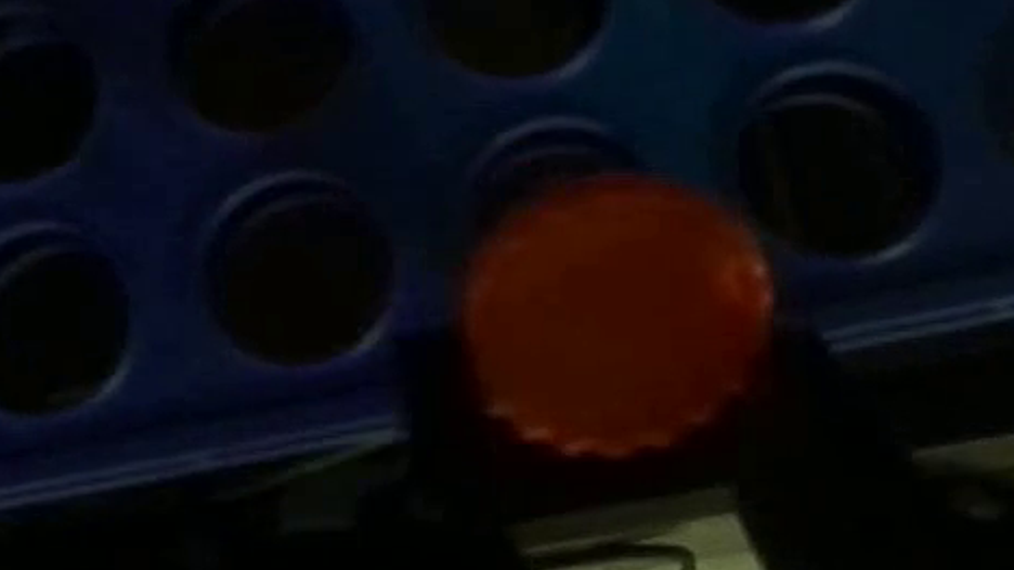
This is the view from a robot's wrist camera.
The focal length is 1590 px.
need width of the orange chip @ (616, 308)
1.2 in
